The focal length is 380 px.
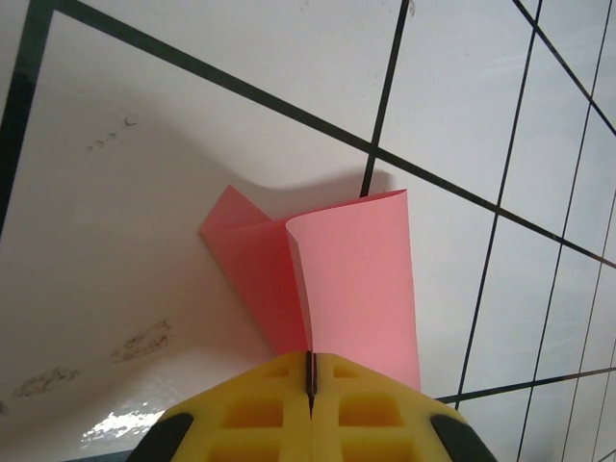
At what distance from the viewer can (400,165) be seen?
14.6 centimetres

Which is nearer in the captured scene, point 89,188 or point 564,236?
point 89,188

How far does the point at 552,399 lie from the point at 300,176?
0.293 meters

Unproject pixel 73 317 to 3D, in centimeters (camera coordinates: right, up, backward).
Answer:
(-5.2, -1.9, -8.4)

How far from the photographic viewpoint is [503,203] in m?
0.202

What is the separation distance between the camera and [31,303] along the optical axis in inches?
3.12

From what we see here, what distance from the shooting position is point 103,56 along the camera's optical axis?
8.2 centimetres

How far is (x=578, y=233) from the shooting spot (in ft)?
0.914

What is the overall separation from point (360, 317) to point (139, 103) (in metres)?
0.088

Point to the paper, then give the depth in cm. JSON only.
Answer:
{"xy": [356, 279], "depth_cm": 12.1}

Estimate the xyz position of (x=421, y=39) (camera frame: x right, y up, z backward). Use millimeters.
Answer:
(44, 74, -145)

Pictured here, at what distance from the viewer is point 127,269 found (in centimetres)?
9.0

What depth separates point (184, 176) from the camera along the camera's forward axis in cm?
9.6

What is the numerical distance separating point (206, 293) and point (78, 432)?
0.140 feet

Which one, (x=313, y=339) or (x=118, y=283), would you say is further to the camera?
(x=313, y=339)

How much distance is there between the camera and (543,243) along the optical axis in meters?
0.241

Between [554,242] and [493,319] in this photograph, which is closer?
[493,319]

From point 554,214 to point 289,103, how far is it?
0.216 meters
